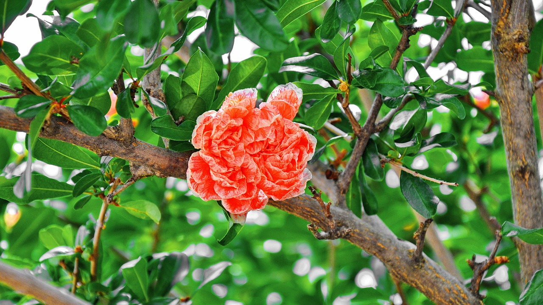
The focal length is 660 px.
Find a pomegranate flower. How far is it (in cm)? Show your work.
Location: (251, 151)
Opposite edges: (203, 199), (300, 101)
Size in the image = √((300 − 203)² + (199 − 101)²) = 138 px
True size ≈ 7.6 cm
Depth = focal length × true size ÷ size in the image = 660 × 7.6 ÷ 138 = 36.3 cm
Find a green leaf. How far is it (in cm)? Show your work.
Location: (64, 154)
Opposite edges: (34, 147), (99, 164)
Size in the image = √((99 − 34)² + (164 − 147)²) = 67 px
True size ≈ 4.0 cm
Depth = focal length × true size ÷ size in the image = 660 × 4.0 ÷ 67 = 39.4 cm
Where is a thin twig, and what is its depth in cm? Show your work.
Location: (415, 173)
Opposite edges: (380, 159), (457, 185)
Size in the image = √((457 − 380)² + (185 − 159)²) = 81 px
True size ≈ 5.2 cm
Depth = focal length × true size ÷ size in the image = 660 × 5.2 ÷ 81 = 42.4 cm
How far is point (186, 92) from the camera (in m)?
0.38
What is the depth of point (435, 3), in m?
0.44
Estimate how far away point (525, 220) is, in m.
0.43
